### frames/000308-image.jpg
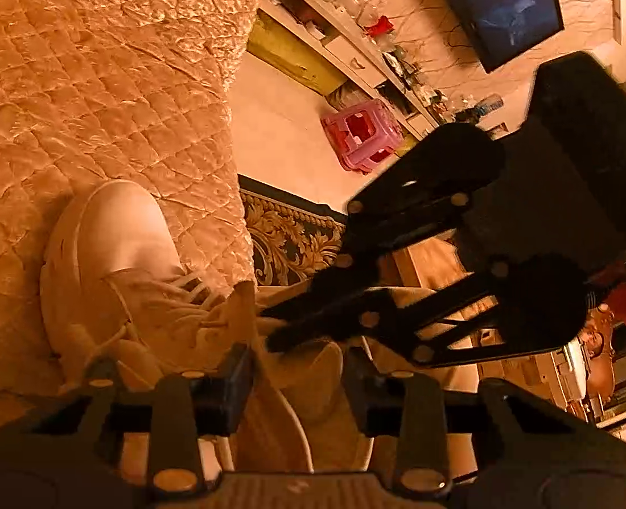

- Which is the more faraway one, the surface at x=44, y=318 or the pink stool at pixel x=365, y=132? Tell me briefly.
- My answer is the pink stool at pixel x=365, y=132.
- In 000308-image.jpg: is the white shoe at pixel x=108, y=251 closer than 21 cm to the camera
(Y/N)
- N
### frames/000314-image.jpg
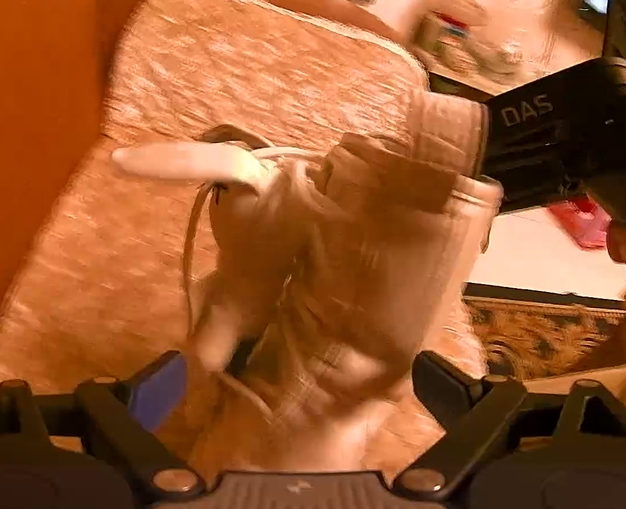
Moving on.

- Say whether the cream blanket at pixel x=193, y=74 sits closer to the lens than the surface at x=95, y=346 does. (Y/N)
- N
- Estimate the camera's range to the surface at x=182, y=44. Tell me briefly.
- 55.7 cm or so.
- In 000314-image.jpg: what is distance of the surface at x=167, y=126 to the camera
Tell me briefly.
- It's about 58.4 cm away.
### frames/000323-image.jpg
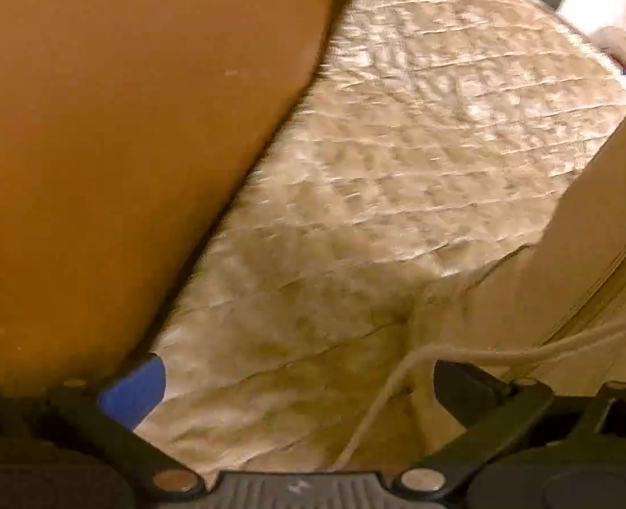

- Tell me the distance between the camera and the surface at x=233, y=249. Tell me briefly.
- The depth is 24.9 cm.
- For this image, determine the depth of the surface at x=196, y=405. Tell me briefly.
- Roughly 18.3 cm from the viewpoint.
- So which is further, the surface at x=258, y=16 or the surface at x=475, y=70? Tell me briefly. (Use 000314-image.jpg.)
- It's the surface at x=475, y=70.
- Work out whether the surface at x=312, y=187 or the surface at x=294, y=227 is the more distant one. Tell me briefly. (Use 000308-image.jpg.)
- The farther one is the surface at x=312, y=187.
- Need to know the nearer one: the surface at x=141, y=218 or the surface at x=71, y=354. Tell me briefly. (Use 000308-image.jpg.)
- Looks like the surface at x=71, y=354.
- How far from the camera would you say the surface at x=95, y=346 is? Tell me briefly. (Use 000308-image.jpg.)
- Roughly 22.6 cm from the viewpoint.
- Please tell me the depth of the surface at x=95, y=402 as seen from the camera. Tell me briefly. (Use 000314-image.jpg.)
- Roughly 7.9 cm.
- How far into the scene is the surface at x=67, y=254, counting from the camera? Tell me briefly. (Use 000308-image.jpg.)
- The depth is 27.3 cm.
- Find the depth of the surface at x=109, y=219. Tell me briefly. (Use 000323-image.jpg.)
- Roughly 16.1 cm.
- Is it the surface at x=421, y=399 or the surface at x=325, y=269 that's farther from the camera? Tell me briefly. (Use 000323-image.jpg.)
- That would be the surface at x=325, y=269.
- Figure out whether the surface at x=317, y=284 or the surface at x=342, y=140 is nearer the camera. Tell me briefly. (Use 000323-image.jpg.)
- Pretty sure it's the surface at x=317, y=284.
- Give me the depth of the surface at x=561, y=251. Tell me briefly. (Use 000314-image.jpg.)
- That's 152.1 cm.
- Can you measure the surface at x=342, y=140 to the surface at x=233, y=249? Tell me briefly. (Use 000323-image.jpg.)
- Looks like 16.7 cm.
